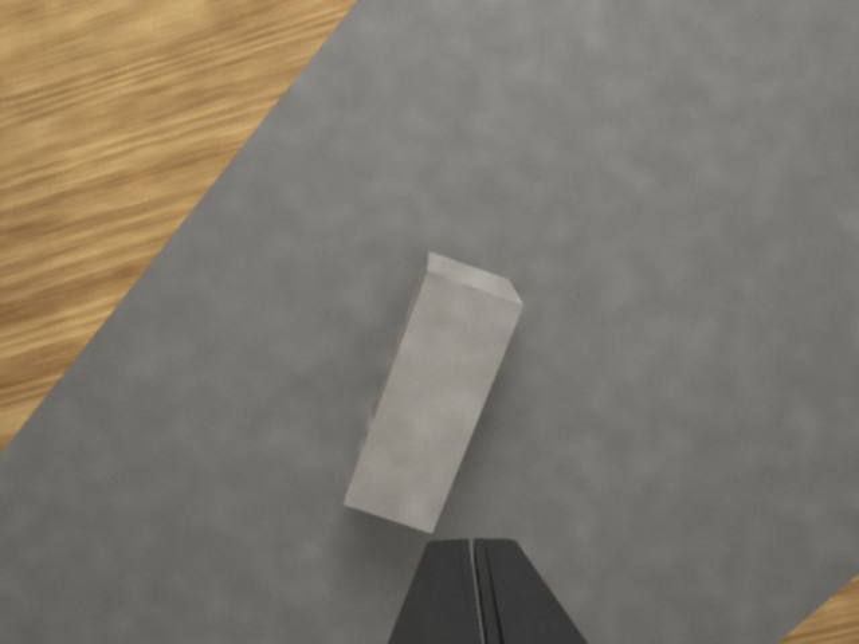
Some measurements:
> In the end effector's frame, where vertically is the block compared with the gripper's line of pointing in centimetres? Just the number. Use signs: + is down.
-0.5
> Estimate the straight-line distance from the gripper tips to pixel column 364, row 368. Use centimetres. Just the number.
13.0
> In which direction and by how much should the end effector translate sideways to align with the block in centimetres? Just the number. Positive means right.
-0.7
> Would you say pixel column 128, row 69 is left or right of the gripper?
left
> Please check if the fingers are aligned to pixel column 542, row 511 within 4 centimetres. (Y/N)
N
> How far must I push the gripper forward so the fingertips line up with the block in centimetres? Just the number.
8.0
